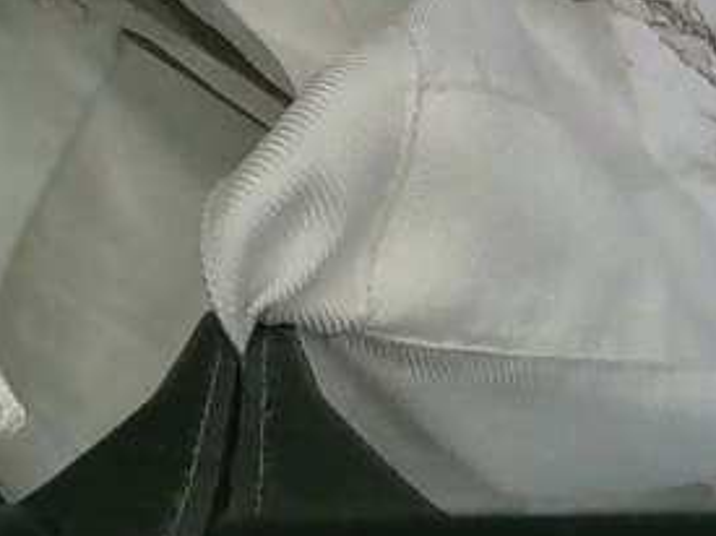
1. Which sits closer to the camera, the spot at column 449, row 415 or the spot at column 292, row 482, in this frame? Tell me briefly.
Should be the spot at column 292, row 482.
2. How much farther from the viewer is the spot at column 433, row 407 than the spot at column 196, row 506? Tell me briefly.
Roughly 8.9 centimetres farther from the camera.
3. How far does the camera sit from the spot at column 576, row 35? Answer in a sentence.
I'd say 40.9 centimetres.
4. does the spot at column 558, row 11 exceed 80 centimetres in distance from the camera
Nope.
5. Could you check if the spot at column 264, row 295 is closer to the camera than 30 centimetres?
Yep.
